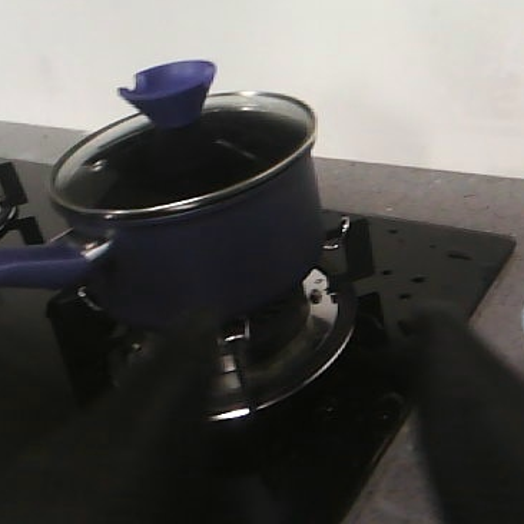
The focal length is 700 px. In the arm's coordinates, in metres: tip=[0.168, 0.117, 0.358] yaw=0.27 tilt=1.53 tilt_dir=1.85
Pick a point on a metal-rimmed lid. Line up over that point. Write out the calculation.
Metal-rimmed lid: pixel (236, 122)
Spot straight below the gripper: below the picture
Gap right in the picture ≈ -0.070 m
Gap up in the picture ≈ 0.351 m
Picture right, in the arm's axes = (cos(yaw), sin(yaw)) = (cos(0.27), sin(0.27)) = (0.964, 0.267)
Picture up, in the arm's axes = (-sin(yaw), cos(yaw)) = (-0.267, 0.964)
Move = gap right × picture right + gap up × picture up = -0.070 × (0.964, 0.267) + 0.351 × (-0.267, 0.964) = (-0.161, 0.320) m
Goal = tip + move = (0.168, 0.117) + (-0.161, 0.320) = (0.007, 0.437) m
Distance to move = √((-0.161)² + 0.320²) = 0.358 m
Lined up already (within 0.02 m)? 0.358 ≥ 0.02, so no
